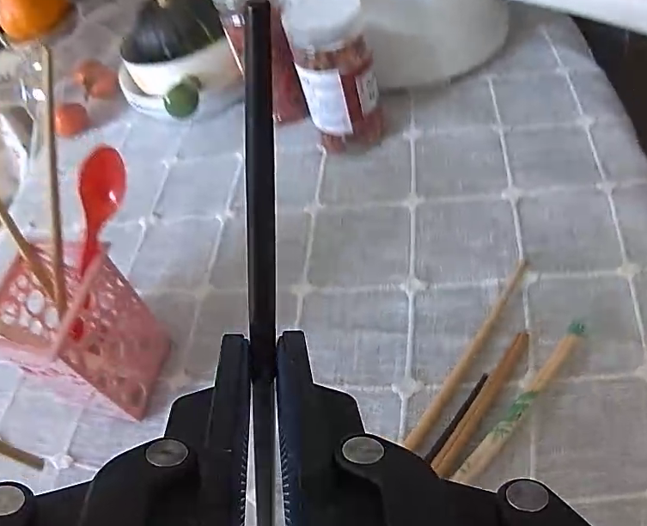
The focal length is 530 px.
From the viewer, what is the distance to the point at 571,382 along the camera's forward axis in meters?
0.269

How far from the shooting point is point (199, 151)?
1.520ft

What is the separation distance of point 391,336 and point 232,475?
249mm

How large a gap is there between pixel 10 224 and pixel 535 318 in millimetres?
323

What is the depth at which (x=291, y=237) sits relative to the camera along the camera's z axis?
381 millimetres

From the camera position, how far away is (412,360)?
0.304 meters

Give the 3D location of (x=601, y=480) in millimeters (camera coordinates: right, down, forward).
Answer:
(145, 114, 230)

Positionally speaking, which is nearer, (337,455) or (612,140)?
(337,455)

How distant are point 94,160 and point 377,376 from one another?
197 mm

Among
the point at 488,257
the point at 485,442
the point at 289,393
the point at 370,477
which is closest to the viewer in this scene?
the point at 370,477

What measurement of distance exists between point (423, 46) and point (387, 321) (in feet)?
0.741

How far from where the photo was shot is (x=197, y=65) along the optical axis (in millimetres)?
433

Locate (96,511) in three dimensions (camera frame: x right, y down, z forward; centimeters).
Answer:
(-3.0, 3.5, 6.2)

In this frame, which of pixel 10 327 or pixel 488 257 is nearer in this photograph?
pixel 10 327

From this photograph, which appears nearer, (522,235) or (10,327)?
(10,327)

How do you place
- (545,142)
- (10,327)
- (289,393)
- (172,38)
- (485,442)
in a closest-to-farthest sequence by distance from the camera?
1. (289,393)
2. (485,442)
3. (10,327)
4. (545,142)
5. (172,38)

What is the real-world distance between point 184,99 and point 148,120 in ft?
0.384

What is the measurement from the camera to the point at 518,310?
304 millimetres

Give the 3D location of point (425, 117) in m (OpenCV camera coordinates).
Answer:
(0.086, -0.118, 0.421)

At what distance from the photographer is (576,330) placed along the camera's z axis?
285 millimetres

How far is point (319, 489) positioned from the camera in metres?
0.074

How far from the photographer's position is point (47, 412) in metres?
0.332

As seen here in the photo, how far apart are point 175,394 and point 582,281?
0.265 meters
